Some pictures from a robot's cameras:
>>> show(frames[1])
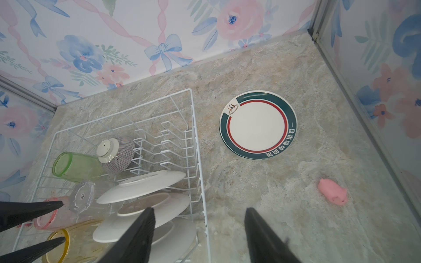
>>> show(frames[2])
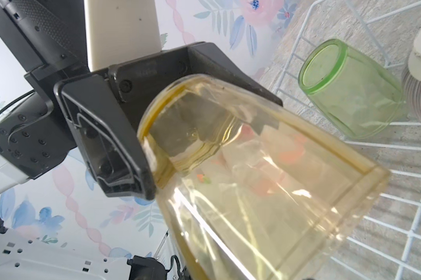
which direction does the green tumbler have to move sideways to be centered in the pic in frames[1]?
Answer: Right.
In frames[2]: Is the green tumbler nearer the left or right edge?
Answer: Right.
